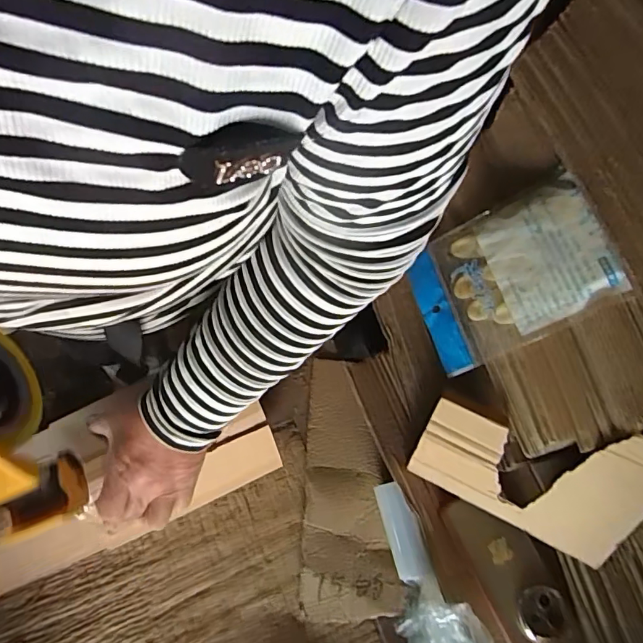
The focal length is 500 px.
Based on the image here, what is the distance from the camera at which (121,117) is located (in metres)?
0.16

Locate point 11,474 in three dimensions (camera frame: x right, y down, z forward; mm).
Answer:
(-224, 111, 337)

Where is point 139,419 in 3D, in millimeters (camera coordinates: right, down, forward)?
(-158, 85, 413)

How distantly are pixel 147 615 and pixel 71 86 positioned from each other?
552 millimetres

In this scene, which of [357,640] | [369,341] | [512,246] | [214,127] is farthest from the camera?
[369,341]

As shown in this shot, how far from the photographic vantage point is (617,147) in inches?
17.03

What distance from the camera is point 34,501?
14.57 inches

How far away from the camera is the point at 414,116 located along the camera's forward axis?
20.6 centimetres

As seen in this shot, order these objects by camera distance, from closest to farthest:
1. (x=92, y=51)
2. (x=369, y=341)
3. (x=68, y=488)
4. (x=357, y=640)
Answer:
(x=92, y=51), (x=68, y=488), (x=357, y=640), (x=369, y=341)

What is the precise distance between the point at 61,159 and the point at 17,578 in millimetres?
477

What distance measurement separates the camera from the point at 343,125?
0.653 feet

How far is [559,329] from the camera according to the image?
18.86 inches

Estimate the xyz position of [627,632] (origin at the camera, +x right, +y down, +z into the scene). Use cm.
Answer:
(29.2, 30.0, 47.4)

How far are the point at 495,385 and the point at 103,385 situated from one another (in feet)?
3.08

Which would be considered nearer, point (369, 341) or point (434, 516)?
point (434, 516)

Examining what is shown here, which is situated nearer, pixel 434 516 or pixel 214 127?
pixel 214 127

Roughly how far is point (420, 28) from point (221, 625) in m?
0.57

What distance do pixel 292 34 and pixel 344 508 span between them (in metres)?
0.52

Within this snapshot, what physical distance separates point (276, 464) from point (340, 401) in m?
0.13

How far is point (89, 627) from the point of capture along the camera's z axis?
19.89 inches

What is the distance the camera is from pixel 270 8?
0.14 meters

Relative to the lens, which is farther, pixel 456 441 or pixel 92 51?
pixel 456 441

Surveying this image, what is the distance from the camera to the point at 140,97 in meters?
0.15
